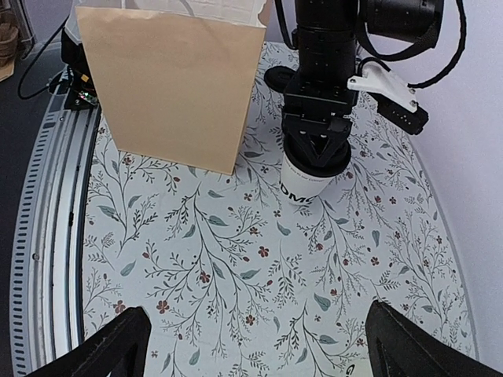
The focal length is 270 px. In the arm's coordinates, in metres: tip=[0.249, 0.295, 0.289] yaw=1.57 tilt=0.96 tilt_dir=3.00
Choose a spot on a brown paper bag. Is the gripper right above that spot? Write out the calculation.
Brown paper bag: pixel (174, 74)
Going straight down, the gripper lands at: (215, 322)
Error right in the image: about -0.071 m
Error up in the image: about 0.242 m
Image right, in the arm's axes = (cos(yaw), sin(yaw)) = (cos(1.57), sin(1.57)) = (0.001, 1.000)
Image up, in the arm's axes = (-sin(yaw), cos(yaw)) = (-1.000, 0.001)
Move = error right * image right + error up * image up = -0.071 * (0.001, 1.000) + 0.242 * (-1.000, 0.001) = (-0.242, -0.071) m
Target = tip + move = (0.249, 0.295) + (-0.242, -0.071) = (0.007, 0.224) m
Distance to move = sqrt((-0.242)^2 + (-0.071)^2) = 0.252 m
Lined up (within 0.02 m)? 0.252 >= 0.02, so no
